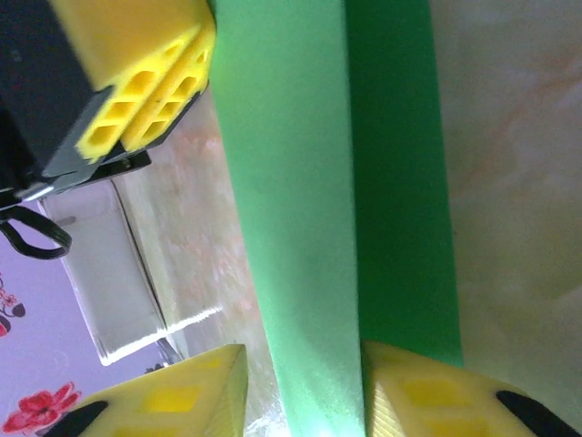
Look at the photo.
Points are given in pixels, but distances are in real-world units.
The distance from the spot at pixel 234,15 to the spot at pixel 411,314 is one hundred one millimetres.
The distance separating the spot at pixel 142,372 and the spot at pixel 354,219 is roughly seven hundred seventy-six millimetres.
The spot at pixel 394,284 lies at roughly ninety-two millimetres from the camera.
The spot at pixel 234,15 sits one hundred eight millimetres from the camera.
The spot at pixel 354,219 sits ninety-four millimetres from the camera.
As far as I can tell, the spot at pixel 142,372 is seven hundred twenty-three millimetres from the camera.
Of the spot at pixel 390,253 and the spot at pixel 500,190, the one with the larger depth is the spot at pixel 390,253.
